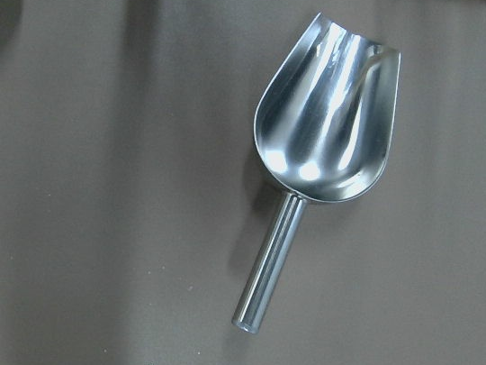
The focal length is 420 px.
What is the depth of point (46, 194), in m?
0.310
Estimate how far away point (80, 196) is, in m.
0.312
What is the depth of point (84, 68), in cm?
31.3
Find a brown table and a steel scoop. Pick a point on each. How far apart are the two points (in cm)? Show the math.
Brown table: pixel (76, 257), depth ≈ 31.1 cm
Steel scoop: pixel (323, 132), depth ≈ 29.9 cm
Gap in the image plane ≈ 20.3 cm
Depth gap = 31.1 - 29.9 = 1.2 cm
Distance = √(gap in the image plane² + depth gap²) = √(20.3² + 1.2²) = 20.3 cm
